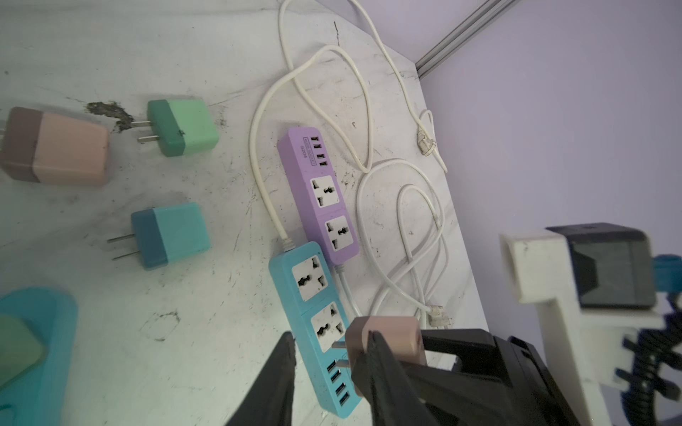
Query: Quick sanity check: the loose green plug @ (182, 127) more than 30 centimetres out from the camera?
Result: No
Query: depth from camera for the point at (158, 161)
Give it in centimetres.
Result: 21.7 centimetres
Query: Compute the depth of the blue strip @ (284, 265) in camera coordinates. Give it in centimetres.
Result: 23.3 centimetres
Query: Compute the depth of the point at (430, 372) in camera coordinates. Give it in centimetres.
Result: 12.7 centimetres
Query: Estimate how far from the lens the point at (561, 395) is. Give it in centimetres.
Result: 11.8 centimetres
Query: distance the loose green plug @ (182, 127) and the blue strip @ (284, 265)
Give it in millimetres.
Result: 147 millimetres
